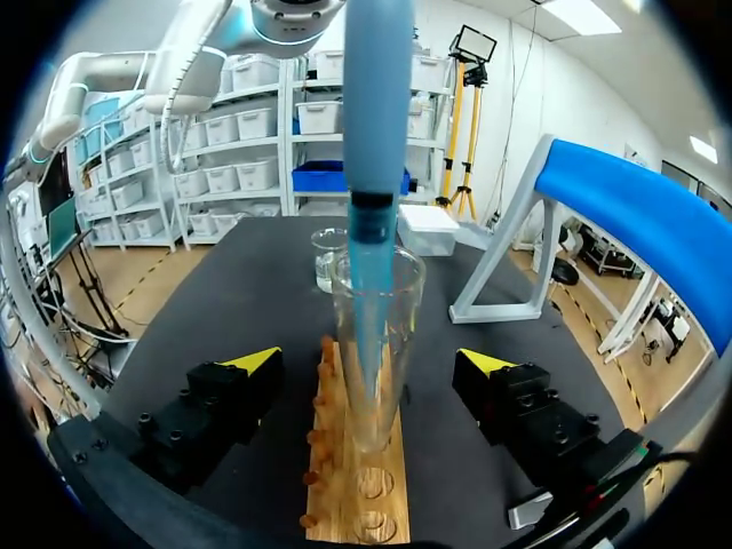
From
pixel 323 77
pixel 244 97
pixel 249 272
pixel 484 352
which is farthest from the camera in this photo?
pixel 244 97

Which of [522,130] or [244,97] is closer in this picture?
[244,97]

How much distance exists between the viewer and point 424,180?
216.6 cm

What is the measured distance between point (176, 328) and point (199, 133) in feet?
6.603

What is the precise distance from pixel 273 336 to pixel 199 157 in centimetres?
264.6

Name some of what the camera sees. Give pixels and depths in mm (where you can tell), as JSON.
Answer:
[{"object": "glass beaker", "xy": [328, 256]}, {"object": "clear test tube", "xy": [403, 343]}, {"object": "wooden rack", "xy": [355, 498]}, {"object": "white tip box", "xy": [430, 227], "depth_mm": 450}]

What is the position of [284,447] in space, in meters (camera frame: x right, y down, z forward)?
(-0.081, 0.168, 0.166)

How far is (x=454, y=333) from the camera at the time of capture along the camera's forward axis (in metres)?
0.304

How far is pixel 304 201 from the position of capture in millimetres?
2010

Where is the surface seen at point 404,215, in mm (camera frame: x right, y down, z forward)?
(70, -108, 498)

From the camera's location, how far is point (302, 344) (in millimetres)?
279

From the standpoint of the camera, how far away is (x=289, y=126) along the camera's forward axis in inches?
56.53

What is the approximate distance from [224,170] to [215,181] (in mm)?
141

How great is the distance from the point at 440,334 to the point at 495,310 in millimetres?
101

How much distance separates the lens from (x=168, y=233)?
181.4 cm

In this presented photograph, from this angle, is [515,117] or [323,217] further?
[515,117]

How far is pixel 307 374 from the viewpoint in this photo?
243 millimetres

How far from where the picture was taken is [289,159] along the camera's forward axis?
1569mm
